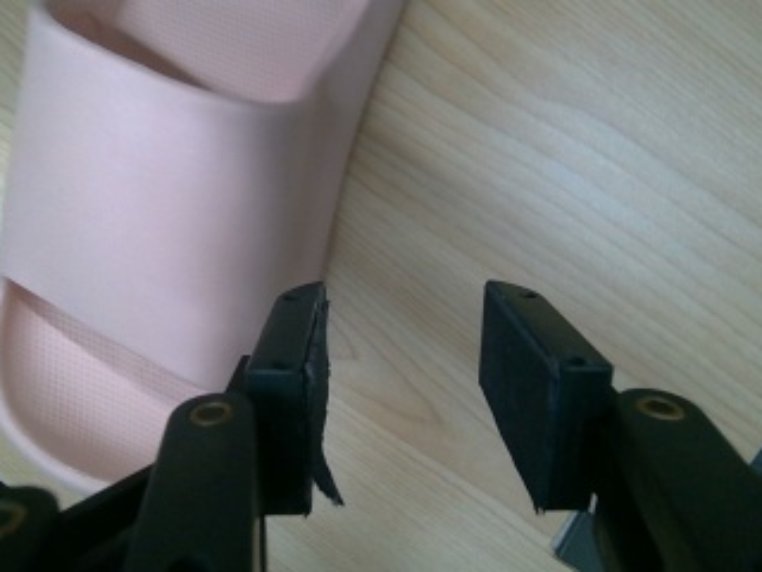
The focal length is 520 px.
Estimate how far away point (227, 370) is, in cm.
14.4
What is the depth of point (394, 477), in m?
0.193
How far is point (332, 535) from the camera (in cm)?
19.3
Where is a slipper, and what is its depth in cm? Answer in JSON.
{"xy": [191, 106], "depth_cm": 11.6}
